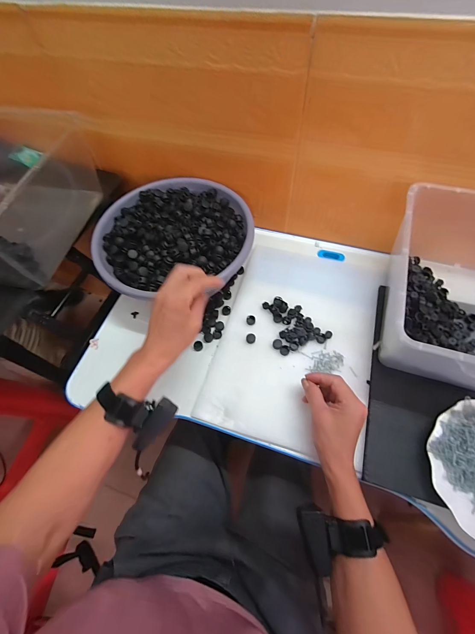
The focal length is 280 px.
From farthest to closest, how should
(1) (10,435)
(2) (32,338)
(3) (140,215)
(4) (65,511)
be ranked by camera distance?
(1) (10,435), (2) (32,338), (3) (140,215), (4) (65,511)

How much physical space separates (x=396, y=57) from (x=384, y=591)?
2.039ft

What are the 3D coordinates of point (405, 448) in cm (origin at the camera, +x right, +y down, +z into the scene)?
(23.8, 18.6, 40.0)

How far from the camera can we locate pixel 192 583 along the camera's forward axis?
40.5 centimetres

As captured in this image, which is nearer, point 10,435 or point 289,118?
point 289,118

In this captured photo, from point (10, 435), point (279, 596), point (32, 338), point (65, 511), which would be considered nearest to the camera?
point (65, 511)

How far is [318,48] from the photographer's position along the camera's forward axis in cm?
36.9

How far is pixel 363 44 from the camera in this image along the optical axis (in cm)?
35.4

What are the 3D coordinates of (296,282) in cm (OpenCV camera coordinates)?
(12.4, -7.2, 59.7)

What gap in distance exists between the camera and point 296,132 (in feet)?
1.534

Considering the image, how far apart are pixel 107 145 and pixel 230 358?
21.89 inches

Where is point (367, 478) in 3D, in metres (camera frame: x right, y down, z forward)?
(0.182, 0.227, 0.397)

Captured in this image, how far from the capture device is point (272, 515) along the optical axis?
1.628ft

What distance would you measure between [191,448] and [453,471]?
1.497 ft

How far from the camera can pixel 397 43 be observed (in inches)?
13.44

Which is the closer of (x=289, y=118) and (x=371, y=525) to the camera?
(x=371, y=525)

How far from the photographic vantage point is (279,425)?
450 millimetres

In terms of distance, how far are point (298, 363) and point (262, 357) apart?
0.062m

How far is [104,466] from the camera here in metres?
0.346

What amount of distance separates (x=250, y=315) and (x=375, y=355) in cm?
22.9

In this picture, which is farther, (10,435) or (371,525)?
(10,435)

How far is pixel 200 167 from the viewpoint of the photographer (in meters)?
0.674

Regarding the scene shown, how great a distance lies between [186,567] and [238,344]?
0.351m
